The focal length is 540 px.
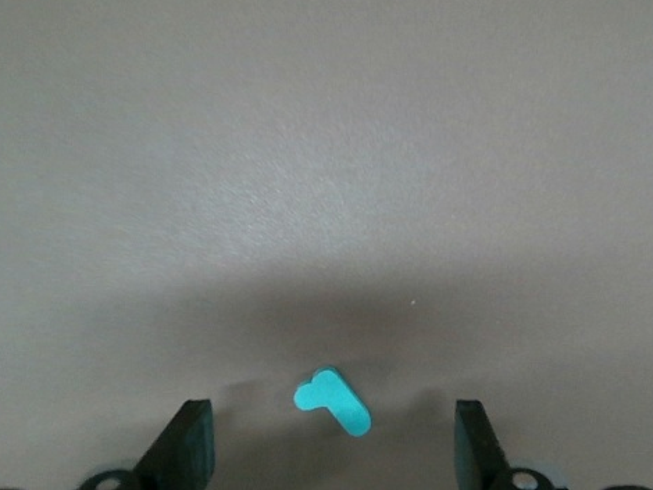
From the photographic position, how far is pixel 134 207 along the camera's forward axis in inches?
7.49

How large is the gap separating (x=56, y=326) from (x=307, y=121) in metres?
0.111

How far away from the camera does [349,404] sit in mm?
182

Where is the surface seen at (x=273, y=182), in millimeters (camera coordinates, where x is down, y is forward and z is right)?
(-22, 191, -18)

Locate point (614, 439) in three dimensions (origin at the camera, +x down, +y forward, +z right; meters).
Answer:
(0.071, 0.191, 0.105)

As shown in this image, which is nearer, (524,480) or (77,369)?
(524,480)

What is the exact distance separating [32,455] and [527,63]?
22.0 cm

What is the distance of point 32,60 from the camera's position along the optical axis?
19.0 cm

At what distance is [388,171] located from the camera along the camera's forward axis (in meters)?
0.191

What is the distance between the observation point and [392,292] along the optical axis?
0.191 m

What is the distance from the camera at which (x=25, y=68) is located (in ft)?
0.624

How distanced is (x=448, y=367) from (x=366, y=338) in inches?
1.22

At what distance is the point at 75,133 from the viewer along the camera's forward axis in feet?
0.624

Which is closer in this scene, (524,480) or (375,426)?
(524,480)

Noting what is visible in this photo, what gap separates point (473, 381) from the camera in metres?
0.191

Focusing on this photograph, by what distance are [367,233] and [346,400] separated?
5.7cm

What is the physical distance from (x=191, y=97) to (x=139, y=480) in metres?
0.125

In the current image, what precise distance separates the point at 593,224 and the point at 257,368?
132 mm

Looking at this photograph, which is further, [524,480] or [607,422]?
[607,422]

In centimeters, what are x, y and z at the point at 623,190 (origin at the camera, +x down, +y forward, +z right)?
(-2.0, 19.2, 11.1)

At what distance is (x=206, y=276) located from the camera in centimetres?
19.0
